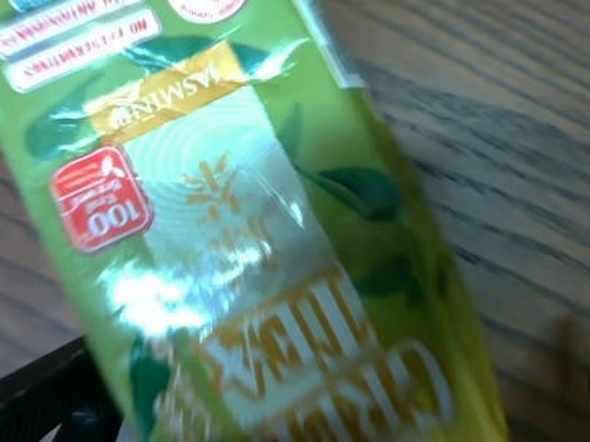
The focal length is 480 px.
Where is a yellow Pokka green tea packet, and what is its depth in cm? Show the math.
Position in the image: (227, 208)
Endpoints: (65, 288), (392, 142)
Size in the image = √((392 - 65)² + (288 - 142)²) = 358 px
True size ≈ 5.8 cm
Distance = focal length · true size / size in the image = 480 · 5.8 / 358 = 7.8 cm
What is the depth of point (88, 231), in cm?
7.4
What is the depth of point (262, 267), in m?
0.075
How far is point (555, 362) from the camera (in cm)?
10.8
